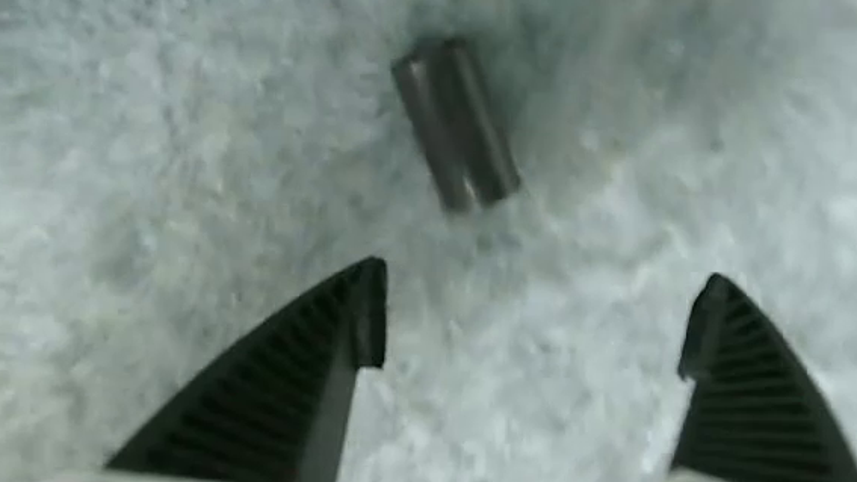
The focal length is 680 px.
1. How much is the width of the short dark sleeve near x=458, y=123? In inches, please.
0.8 in, roughly.
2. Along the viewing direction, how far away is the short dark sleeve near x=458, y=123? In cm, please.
14.5 cm from the camera.
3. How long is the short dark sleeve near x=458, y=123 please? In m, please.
Around 0.038 m, longest side.
